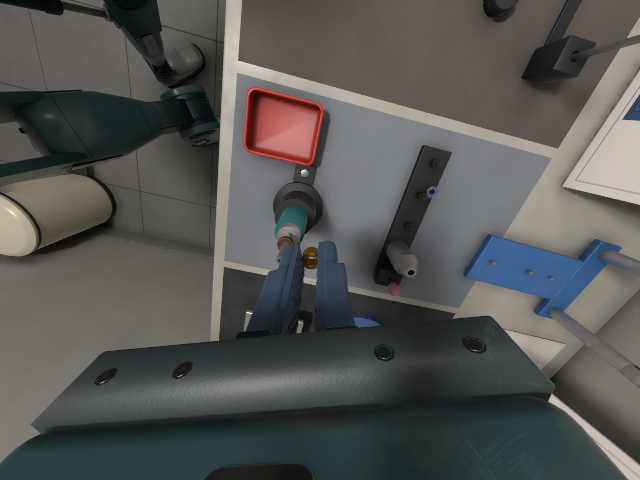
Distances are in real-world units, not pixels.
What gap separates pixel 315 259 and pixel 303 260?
10 millimetres

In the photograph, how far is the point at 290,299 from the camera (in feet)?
0.34

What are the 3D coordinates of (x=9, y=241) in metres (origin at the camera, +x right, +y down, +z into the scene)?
(-1.077, 0.005, 0.805)

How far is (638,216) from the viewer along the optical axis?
11.25 inches

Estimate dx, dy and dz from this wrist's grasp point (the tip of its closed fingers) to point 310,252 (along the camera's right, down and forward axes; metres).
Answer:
(0.000, -0.003, -0.006)

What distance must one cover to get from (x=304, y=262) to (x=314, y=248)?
12 mm

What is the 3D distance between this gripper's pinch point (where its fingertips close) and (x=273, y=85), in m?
0.19

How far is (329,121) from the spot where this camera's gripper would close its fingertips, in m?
0.17

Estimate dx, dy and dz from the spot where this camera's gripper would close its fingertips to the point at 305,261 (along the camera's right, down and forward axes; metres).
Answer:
(-0.004, 0.003, -0.005)

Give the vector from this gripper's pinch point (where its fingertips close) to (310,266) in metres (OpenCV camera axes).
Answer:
(0.000, 0.006, -0.003)

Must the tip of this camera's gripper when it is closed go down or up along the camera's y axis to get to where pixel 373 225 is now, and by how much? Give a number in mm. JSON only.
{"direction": "up", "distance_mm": 29}

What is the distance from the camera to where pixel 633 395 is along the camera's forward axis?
0.32m

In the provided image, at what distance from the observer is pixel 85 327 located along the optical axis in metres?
0.71

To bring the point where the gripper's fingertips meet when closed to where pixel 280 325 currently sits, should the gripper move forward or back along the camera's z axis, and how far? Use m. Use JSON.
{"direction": "back", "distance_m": 0.066}

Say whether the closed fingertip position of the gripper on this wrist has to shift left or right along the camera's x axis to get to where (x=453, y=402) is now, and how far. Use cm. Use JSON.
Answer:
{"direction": "right", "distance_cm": 3.2}

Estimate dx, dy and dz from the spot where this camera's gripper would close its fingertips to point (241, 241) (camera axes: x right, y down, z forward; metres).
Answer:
(-0.098, -0.009, 0.155)

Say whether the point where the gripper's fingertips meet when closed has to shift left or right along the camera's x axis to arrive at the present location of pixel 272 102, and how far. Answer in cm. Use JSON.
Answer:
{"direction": "left", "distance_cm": 4.3}

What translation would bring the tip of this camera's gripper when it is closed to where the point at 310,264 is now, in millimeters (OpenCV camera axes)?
(-1, 5, -2)

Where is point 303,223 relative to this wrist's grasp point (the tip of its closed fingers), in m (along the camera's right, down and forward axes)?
(-0.010, -0.026, 0.063)
